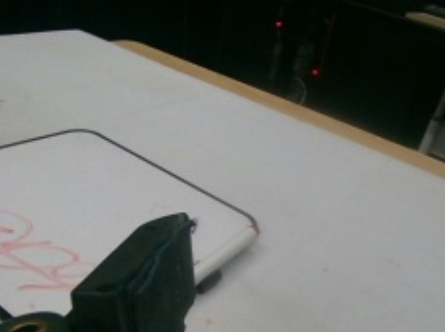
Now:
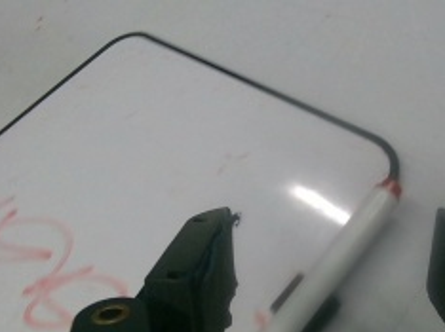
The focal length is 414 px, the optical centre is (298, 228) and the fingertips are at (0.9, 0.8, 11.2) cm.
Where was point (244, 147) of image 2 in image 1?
[167, 202]
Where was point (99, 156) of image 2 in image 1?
[57, 187]
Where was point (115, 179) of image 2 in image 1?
[70, 201]
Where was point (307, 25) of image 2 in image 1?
[209, 158]
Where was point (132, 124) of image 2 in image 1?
[85, 176]
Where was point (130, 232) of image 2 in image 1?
[83, 229]
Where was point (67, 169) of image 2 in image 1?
[28, 189]
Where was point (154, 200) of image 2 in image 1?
[103, 216]
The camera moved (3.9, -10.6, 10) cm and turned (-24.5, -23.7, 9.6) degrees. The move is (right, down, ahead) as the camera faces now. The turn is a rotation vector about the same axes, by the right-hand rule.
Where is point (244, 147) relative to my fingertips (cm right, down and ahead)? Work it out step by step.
Match in image 1: (167, 202)
Lens distortion: small
Corrected for the turn = (167, 202) rotated by (24.5, 23.7, -9.6) degrees = (321, 22)
Parallax in y = 22 - 147 = -125 px
Pixels from centre = 22 - 228 = -206 px
Depth = (focal length * move down - pixels from centre * move ahead) / parallax = (414 * (-10.6) - (-206) * 10) / (-125) = (-4388.4 - (-2060)) / (-125) = -2328.4 / (-125) = 18.6 cm
Right of the camera = (x - centre x) * depth / focal length = (244 - 298) * 18.6 / 414 = -2.4 cm
Down from the camera = (y - centre y) * depth / focal length = (147 - 228) * 18.6 / 414 = -3.6 cm
From the fingertips = (right, down, depth) - fingertips = (-2.4, -3.6, 18.6) - (0.9, 0.8, 11.2) = (-3.3, -4.4, 7.4) cm
Between the fingers? no
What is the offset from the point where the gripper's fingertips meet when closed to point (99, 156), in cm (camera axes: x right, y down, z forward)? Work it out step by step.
Match in image 1: (57, 187)
Lens distortion: small
Corrected for the turn = (57, 187) rotated by (24.5, 23.7, -9.6) degrees = (219, 36)
Parallax in x = 219 - 99 = 120 px
Pixels from centre = 219 - 298 = -79 px
Depth = (focal length * move right - pixels from centre * move ahead) / parallax = (414 * 3.9 - (-79) * 10) / 120 = (1614.6 - (-790)) / 120 = 2404.6 / 120 = 20.0 cm
Right of the camera = (x - centre x) * depth / focal length = (99 - 298) * 20.0 / 414 = -9.6 cm
Down from the camera = (y - centre y) * depth / focal length = (156 - 228) * 20.0 / 414 = -3.5 cm
From the fingertips = (right, down, depth) - fingertips = (-9.6, -3.5, 20.0) - (0.9, 0.8, 11.2) = (-10.5, -4.3, 8.8) cm
Between the fingers? no
